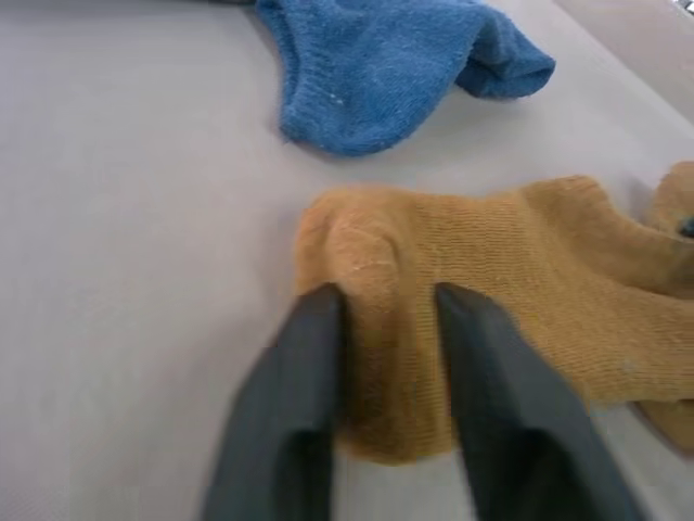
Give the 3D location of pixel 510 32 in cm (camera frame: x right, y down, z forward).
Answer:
(7.4, -10.5, 19.3)

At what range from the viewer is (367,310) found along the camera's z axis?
8.7 cm

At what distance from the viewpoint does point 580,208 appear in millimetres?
154

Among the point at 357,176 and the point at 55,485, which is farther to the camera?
the point at 357,176

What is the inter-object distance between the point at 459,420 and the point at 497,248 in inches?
2.85

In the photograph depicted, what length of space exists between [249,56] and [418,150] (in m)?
0.074

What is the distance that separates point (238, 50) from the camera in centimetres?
16.2

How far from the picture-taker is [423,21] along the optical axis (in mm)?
168

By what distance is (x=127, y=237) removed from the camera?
10.7 cm

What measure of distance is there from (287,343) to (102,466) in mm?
45

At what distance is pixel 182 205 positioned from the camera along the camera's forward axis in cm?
11.8

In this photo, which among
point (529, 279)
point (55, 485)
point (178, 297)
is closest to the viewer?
point (55, 485)

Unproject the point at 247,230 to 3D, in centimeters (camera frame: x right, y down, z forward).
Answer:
(-2.8, -0.9, 12.1)

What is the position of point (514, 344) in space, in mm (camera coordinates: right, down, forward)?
(27, 13, 69)

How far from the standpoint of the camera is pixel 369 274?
0.089 metres

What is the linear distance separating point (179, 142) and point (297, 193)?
0.039 m

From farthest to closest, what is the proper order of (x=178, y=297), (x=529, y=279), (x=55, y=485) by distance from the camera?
(x=529, y=279)
(x=178, y=297)
(x=55, y=485)

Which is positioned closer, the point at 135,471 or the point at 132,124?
the point at 135,471

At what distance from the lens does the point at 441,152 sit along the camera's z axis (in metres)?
0.175

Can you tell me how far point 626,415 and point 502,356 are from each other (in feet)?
0.305

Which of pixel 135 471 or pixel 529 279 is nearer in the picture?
pixel 135 471

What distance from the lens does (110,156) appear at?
118 mm
